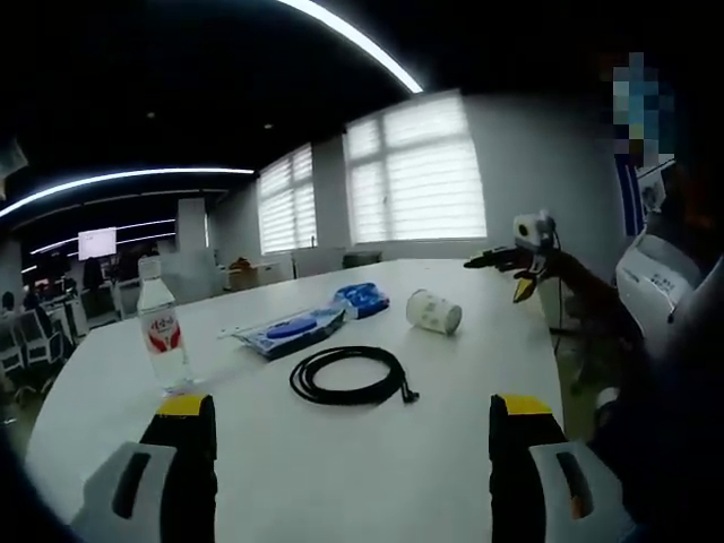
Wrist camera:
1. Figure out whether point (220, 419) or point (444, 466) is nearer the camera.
Point (444, 466).
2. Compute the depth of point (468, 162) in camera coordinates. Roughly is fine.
2.0 meters.
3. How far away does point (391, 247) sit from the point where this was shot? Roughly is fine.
2.8 meters.
